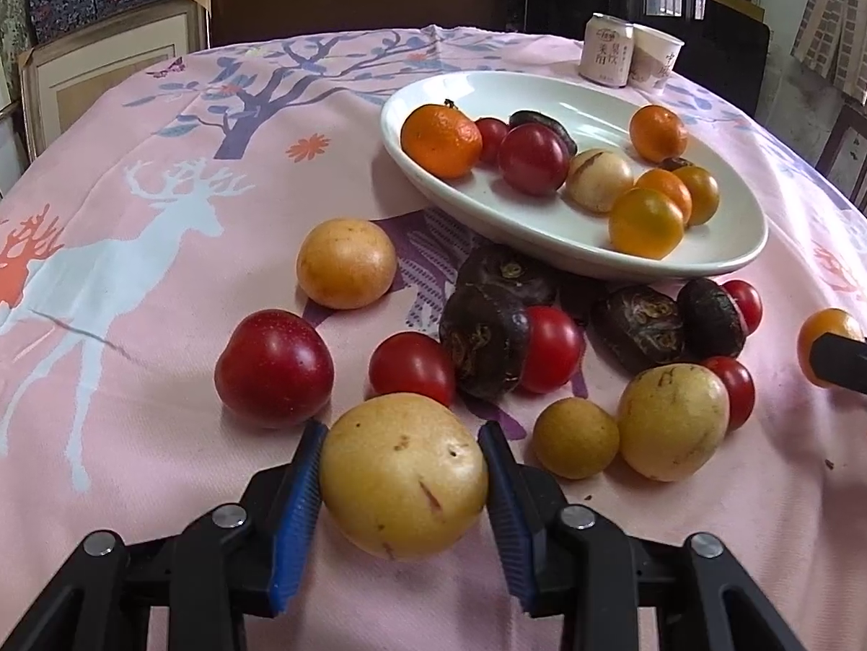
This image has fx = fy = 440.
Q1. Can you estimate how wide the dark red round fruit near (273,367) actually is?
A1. 36 mm, roughly.

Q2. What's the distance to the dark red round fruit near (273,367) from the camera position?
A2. I'd estimate 129 mm.

